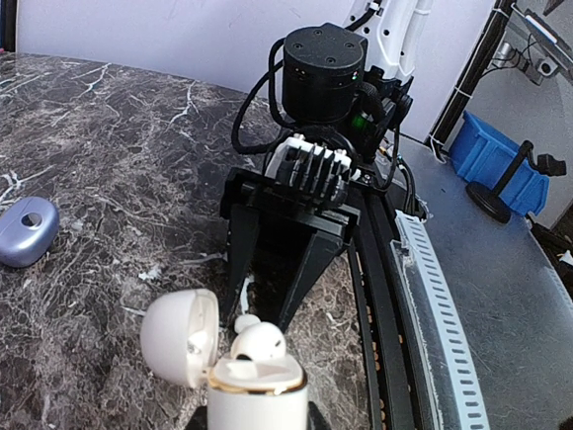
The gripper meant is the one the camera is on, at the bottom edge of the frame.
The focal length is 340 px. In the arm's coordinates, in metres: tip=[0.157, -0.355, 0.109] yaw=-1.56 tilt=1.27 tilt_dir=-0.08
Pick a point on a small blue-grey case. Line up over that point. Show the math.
Small blue-grey case: pixel (25, 231)
Spot straight below the gripper: (257, 418)
Gap right in the image ≈ -0.148 m
Gap up in the image ≈ 0.125 m
Image right, in the arm's axes = (cos(yaw), sin(yaw)) = (cos(-1.56), sin(-1.56)) = (0.011, -1.000)
Image up, in the arm's axes = (-sin(yaw), cos(yaw)) = (1.000, 0.011)
Move = gap right * image right + gap up * image up = -0.148 * (0.011, -1.000) + 0.125 * (1.000, 0.011) = (0.123, 0.149) m
Target = tip + move = (0.157, -0.355) + (0.123, 0.149) = (0.280, -0.206) m
Distance to move = sqrt(0.123^2 + 0.149^2) = 0.193 m
Lined up before moving (within 0.02 m)? 0.193 >= 0.02, so no
